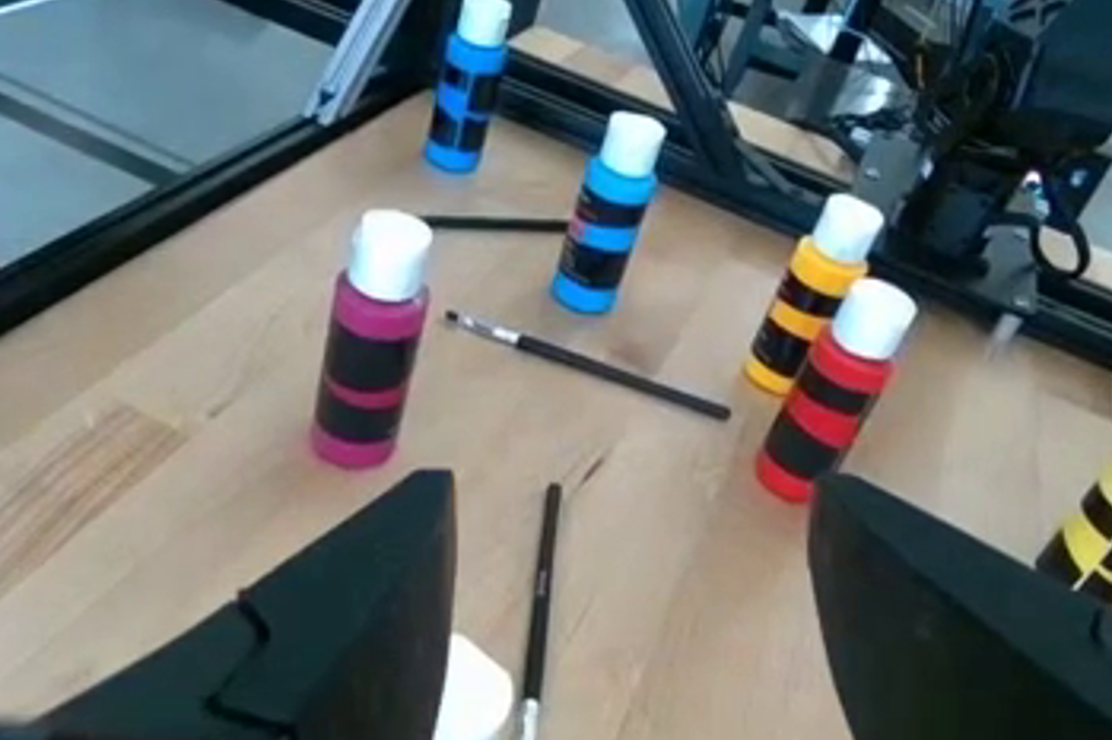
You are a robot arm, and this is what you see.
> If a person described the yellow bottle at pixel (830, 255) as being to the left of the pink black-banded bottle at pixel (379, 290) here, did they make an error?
yes
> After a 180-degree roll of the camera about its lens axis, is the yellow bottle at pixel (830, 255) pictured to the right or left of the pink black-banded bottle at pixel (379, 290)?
left
